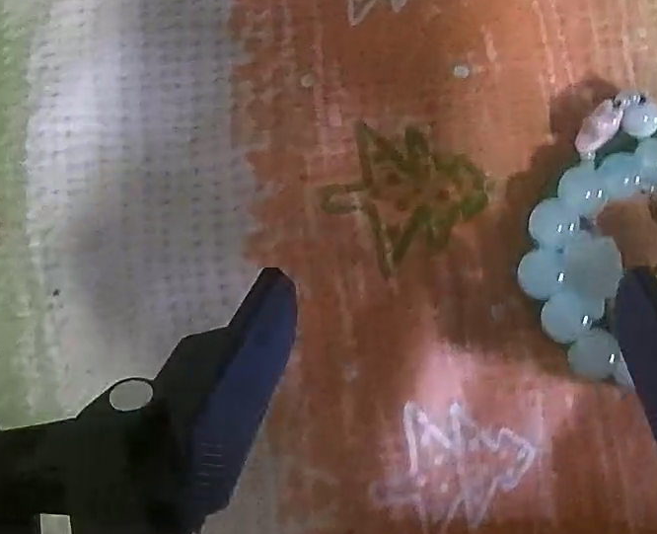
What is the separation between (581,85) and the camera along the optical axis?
14.2 centimetres

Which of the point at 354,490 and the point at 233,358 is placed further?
the point at 354,490

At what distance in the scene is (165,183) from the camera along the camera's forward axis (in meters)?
0.152

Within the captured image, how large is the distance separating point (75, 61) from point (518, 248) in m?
0.132

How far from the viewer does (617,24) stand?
0.464 feet

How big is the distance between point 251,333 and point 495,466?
7.4 cm

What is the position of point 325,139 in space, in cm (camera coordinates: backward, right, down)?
(-14.8, -0.1, -3.1)

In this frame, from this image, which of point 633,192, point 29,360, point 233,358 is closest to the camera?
point 233,358

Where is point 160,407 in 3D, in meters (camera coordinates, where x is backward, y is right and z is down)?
(-0.082, -0.024, 0.020)

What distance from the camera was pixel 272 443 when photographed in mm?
142

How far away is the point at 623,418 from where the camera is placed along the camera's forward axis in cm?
13.7

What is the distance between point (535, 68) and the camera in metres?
0.144

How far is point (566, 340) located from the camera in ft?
0.424

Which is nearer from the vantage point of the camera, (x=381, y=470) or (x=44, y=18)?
(x=381, y=470)

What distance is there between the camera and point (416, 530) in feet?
0.446

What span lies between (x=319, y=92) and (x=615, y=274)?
3.42 inches

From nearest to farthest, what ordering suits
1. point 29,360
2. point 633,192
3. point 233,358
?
1. point 233,358
2. point 633,192
3. point 29,360

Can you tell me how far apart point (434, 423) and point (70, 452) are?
0.087 m

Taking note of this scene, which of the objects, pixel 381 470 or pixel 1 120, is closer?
pixel 381 470

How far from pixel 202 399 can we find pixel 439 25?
0.114m

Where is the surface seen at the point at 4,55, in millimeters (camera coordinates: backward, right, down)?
(-162, -104, -57)

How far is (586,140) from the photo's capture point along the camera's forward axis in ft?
0.428

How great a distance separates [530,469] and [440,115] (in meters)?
0.091
